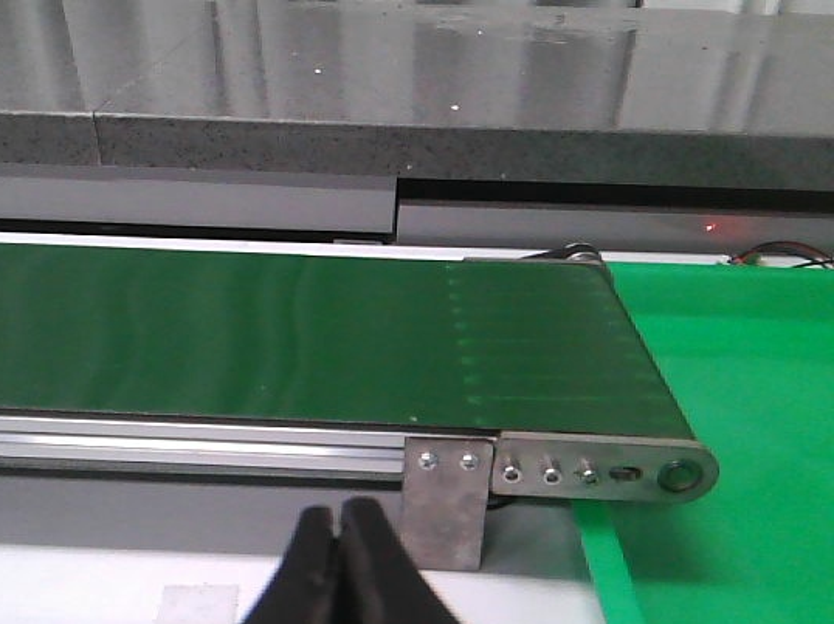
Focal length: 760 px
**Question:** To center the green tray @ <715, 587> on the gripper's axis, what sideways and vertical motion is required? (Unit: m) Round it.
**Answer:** The sideways and vertical offset from the gripper's axis to the green tray @ <715, 587> is 0.15 m right and 0.13 m down.

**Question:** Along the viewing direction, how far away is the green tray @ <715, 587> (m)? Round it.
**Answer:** From the lens, the green tray @ <715, 587> is about 0.31 m away.

